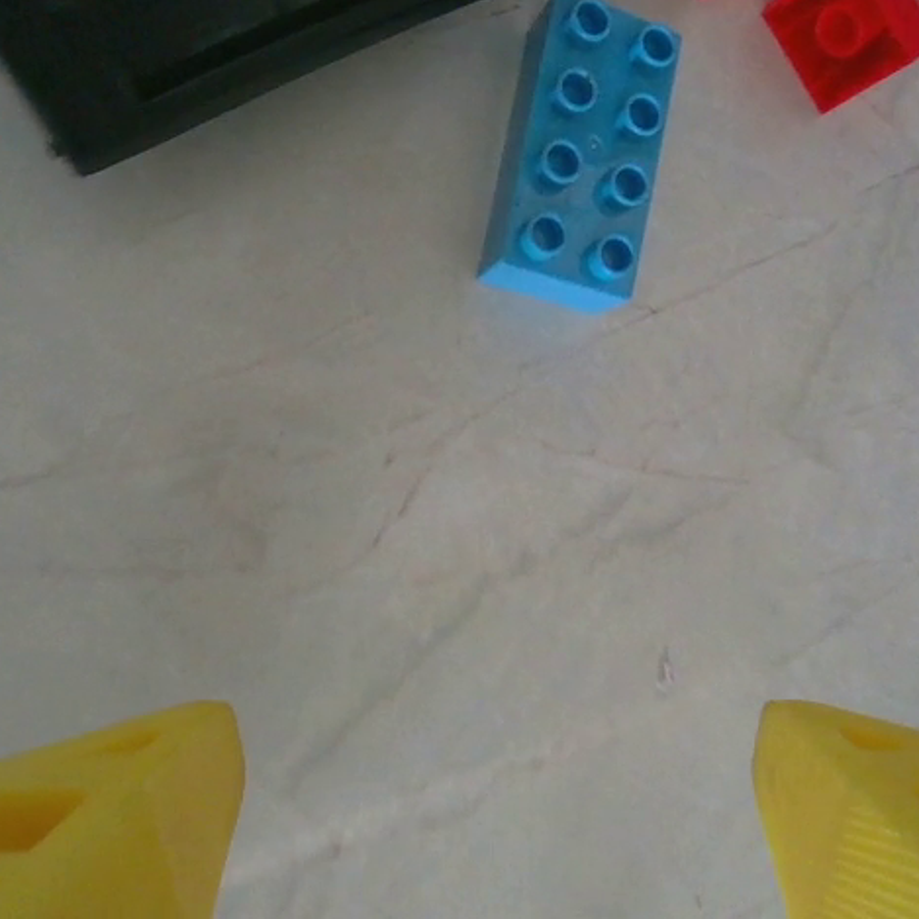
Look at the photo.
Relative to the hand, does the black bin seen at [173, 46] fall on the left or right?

Left for the black bin seen at [173, 46].

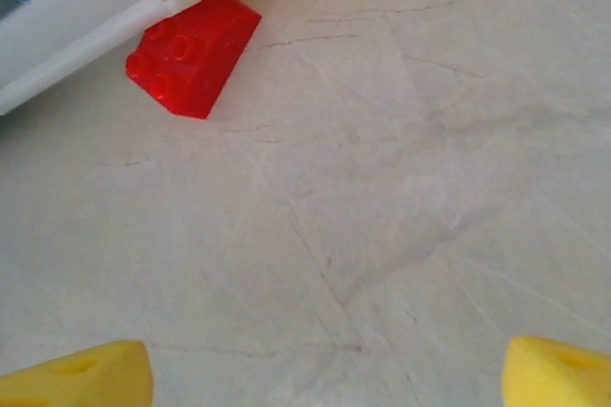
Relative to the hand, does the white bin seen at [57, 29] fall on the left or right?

Left for the white bin seen at [57, 29].

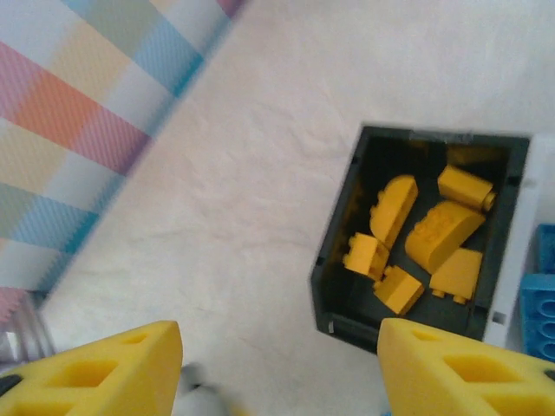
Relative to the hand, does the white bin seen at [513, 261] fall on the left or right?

Right for the white bin seen at [513, 261].

